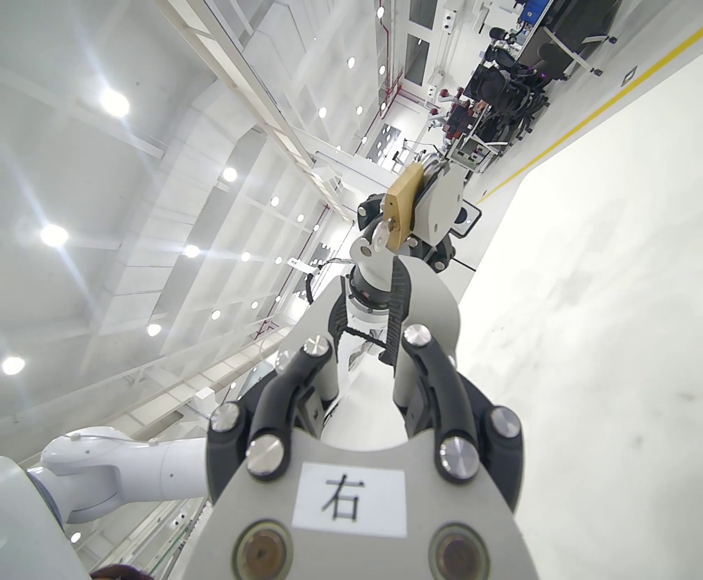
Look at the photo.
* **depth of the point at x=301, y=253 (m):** 6.20
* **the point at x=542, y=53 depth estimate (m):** 2.47
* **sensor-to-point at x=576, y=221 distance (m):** 0.32
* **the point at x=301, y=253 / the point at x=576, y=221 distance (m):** 6.05
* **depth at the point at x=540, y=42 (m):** 2.35
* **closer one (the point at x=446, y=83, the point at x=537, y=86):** point at x=537, y=86
